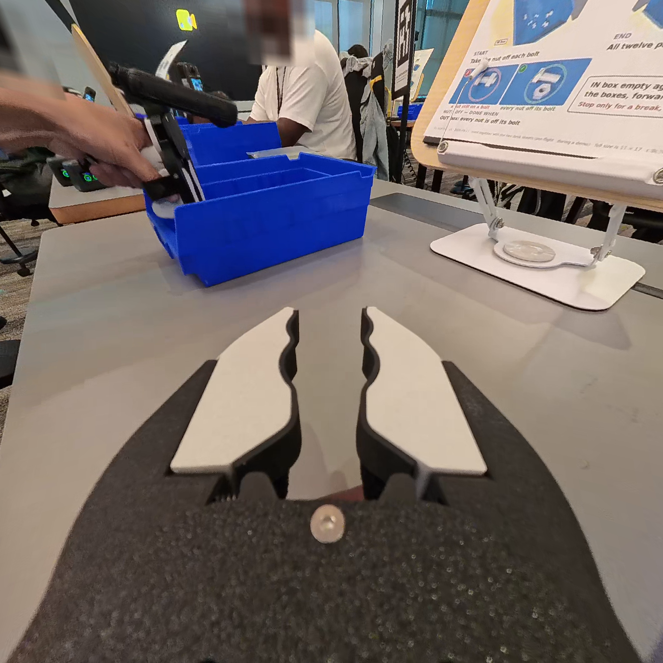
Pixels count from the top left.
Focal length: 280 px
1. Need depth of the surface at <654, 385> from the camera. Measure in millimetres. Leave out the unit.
219
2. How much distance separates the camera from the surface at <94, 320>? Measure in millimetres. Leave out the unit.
308
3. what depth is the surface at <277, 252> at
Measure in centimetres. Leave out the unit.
38.8
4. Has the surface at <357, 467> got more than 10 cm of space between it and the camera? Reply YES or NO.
YES
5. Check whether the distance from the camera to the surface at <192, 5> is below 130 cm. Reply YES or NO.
NO
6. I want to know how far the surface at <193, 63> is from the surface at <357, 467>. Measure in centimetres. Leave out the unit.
417.2
